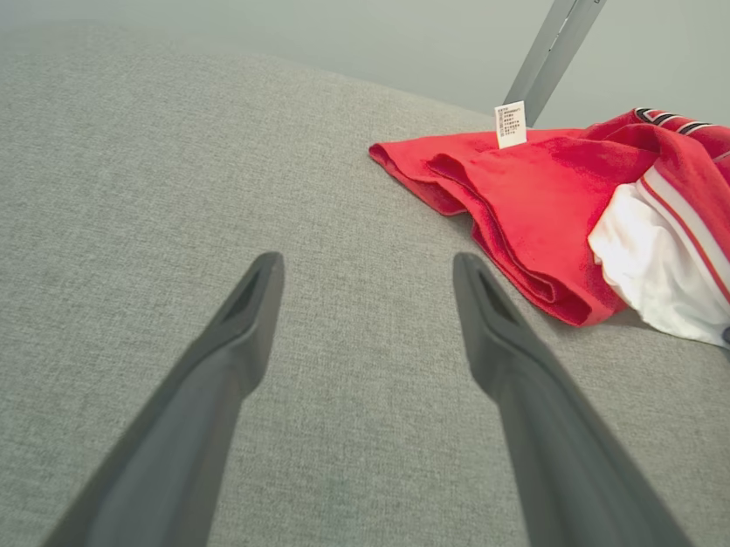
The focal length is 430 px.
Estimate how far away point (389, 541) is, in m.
0.15
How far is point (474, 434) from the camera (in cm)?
18.4
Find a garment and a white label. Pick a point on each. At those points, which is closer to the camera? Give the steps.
Garment: at (712, 215), depth ≈ 25.0 cm
White label: at (510, 113), depth ≈ 31.4 cm
Compare the depths: 25.0 < 31.4
Closer to the camera: garment
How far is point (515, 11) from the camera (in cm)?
64.2
